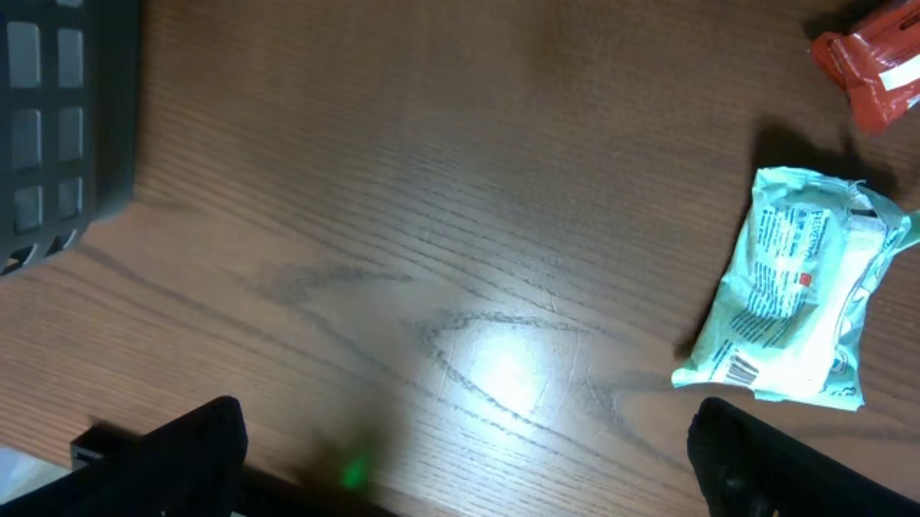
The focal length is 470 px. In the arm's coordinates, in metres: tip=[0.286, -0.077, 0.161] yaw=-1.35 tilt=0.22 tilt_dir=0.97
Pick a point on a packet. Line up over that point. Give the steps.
Packet: pixel (825, 230)
Spot straight below the gripper: (509, 230)
Offset right in the picture: about 0.134 m
Offset up in the picture: about 0.018 m
Picture right, in the arm's axes = (cos(yaw), sin(yaw)) = (cos(-1.35), sin(-1.35)) = (0.219, -0.976)
Picture up, in the arm's axes = (-sin(yaw), cos(yaw)) = (0.976, 0.219)
Move = offset right * picture right + offset up * picture up = 0.134 * (0.219, -0.976) + 0.018 * (0.976, 0.219) = (0.047, -0.127) m
Goal = tip + move = (0.286, -0.077) + (0.047, -0.127) = (0.333, -0.204) m
Length of the move = sqrt(0.047^2 + (-0.127)^2) = 0.135 m
Lined up before the move (within 0.02 m)? 0.135 >= 0.02, so no
